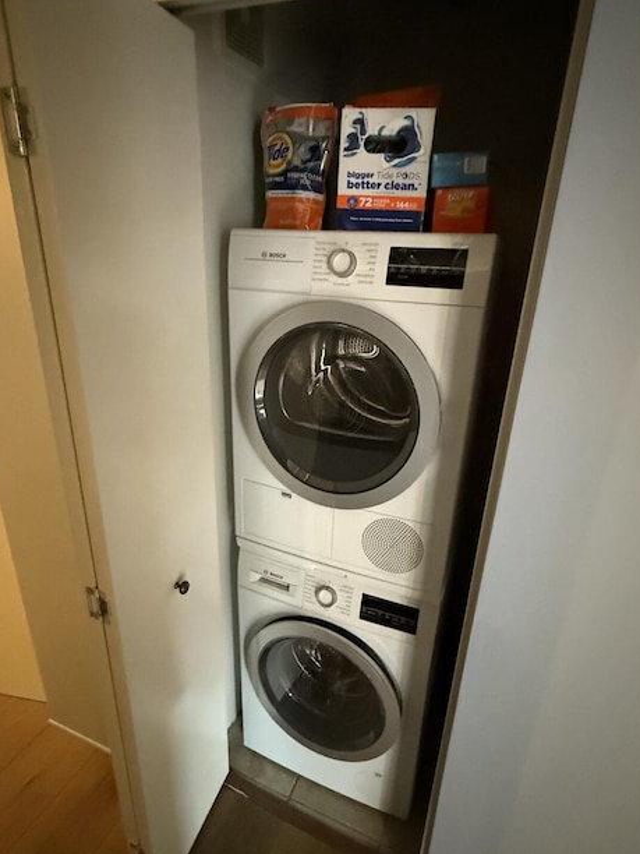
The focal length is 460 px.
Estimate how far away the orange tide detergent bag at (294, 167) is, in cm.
102.4
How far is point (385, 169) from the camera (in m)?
0.93
